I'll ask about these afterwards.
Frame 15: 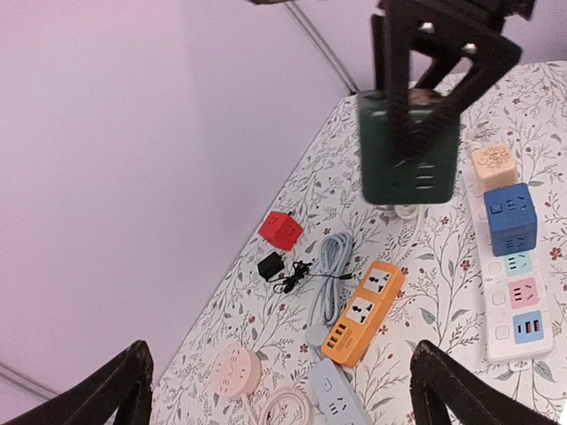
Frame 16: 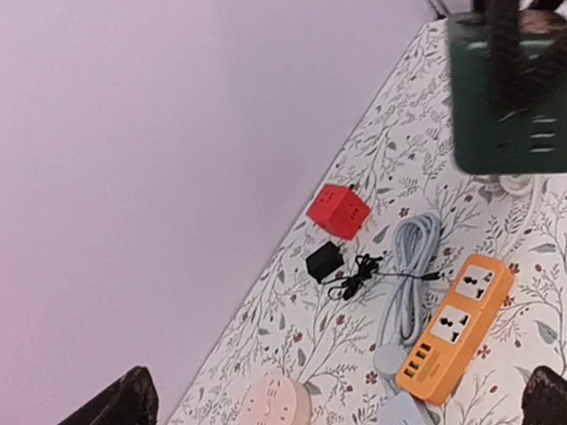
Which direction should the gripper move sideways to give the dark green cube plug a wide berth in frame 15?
Left
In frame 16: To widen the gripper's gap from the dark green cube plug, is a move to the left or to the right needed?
Left
